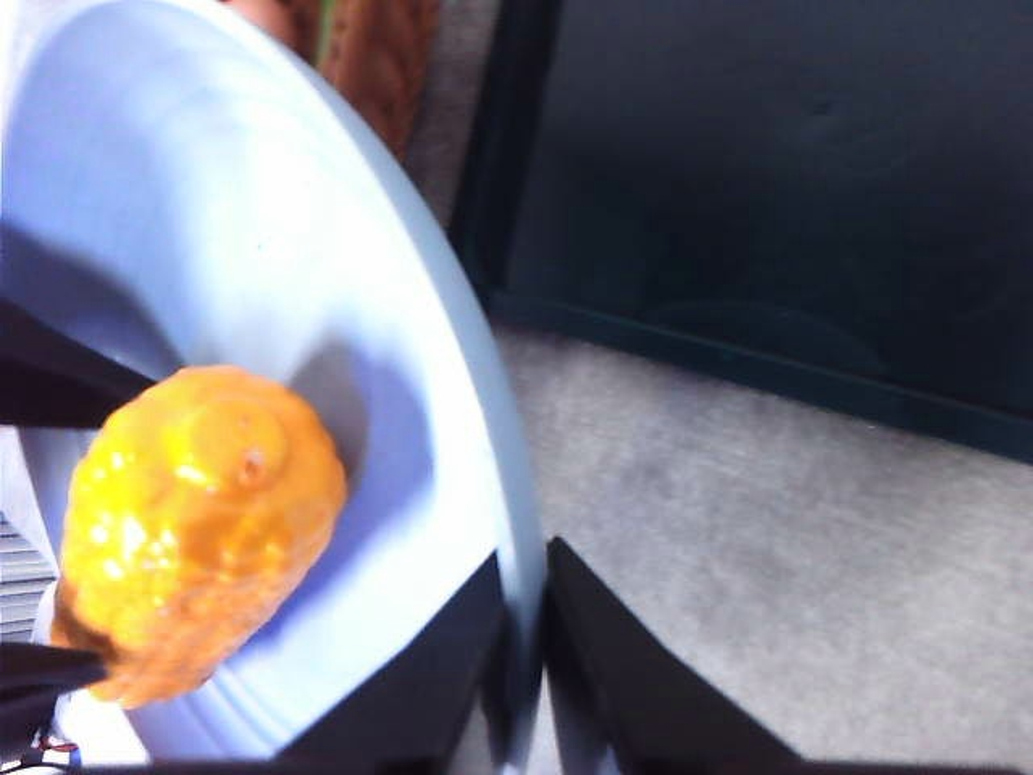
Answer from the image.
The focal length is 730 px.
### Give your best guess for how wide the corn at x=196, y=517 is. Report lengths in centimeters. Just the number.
4.4

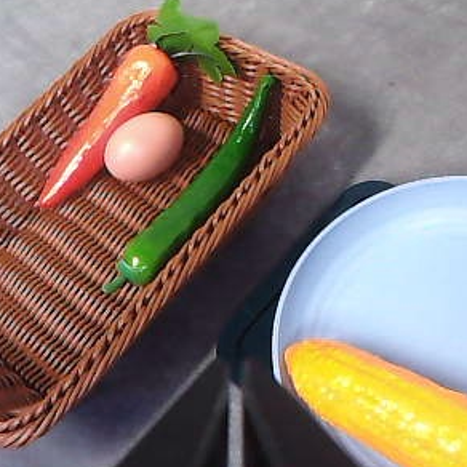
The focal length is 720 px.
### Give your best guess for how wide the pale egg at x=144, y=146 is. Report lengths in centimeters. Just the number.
5.3

